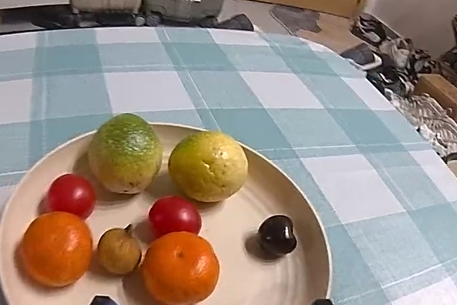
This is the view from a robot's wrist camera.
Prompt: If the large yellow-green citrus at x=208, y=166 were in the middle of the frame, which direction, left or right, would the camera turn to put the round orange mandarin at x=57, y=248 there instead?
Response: Left

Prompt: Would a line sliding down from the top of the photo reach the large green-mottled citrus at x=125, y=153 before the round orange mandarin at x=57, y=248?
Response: Yes

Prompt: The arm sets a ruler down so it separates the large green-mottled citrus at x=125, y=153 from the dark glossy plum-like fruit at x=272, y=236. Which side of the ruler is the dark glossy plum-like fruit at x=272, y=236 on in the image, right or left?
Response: Right

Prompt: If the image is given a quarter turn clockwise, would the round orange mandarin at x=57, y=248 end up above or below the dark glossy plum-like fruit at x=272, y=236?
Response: Above

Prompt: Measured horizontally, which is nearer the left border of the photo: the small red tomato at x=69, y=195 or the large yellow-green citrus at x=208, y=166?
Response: The small red tomato

